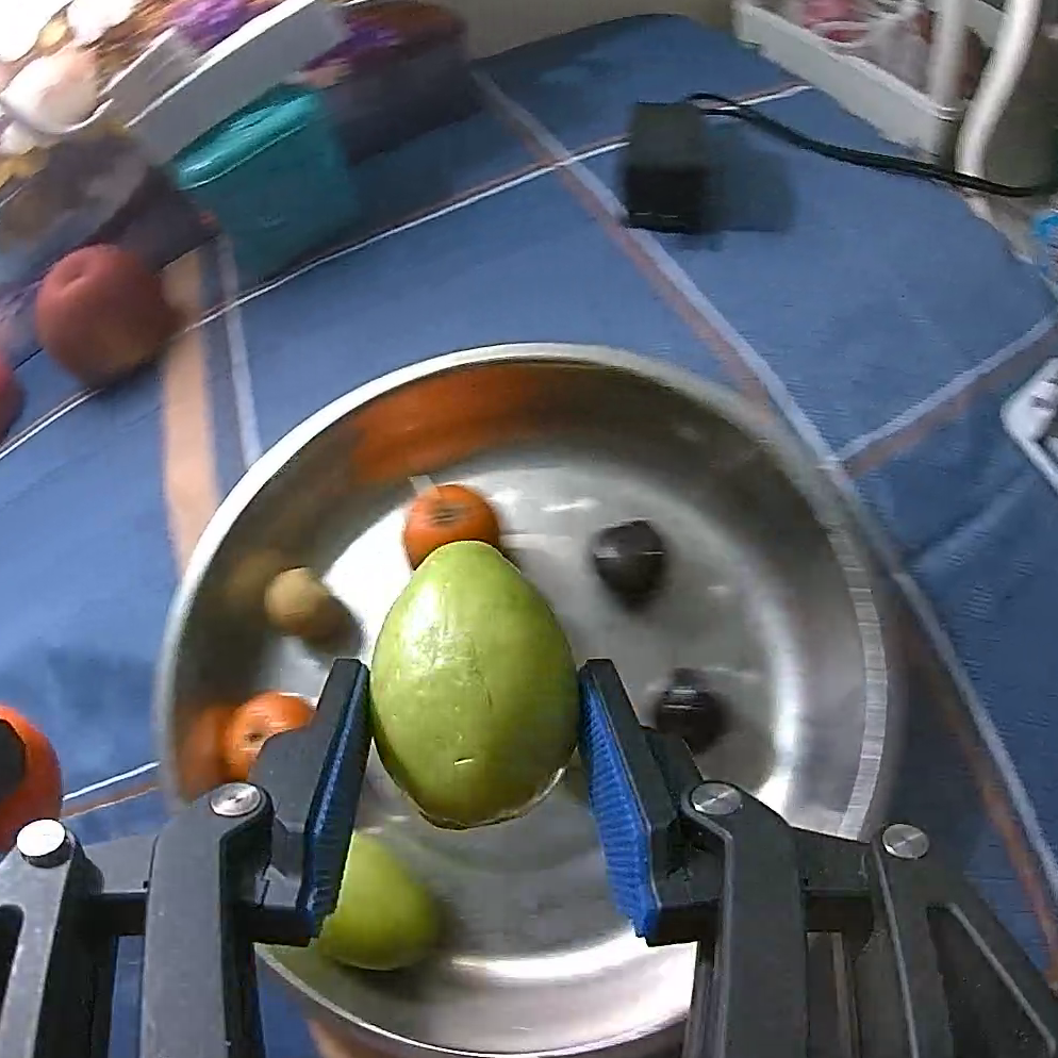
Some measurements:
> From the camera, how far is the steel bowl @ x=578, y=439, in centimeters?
~23.1 cm
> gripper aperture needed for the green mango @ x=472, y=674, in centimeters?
~3.7 cm
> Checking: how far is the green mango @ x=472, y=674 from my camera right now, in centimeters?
~9.8 cm
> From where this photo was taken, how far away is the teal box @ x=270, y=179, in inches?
~11.2 in
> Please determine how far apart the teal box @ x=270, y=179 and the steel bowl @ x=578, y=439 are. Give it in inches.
~8.0 in
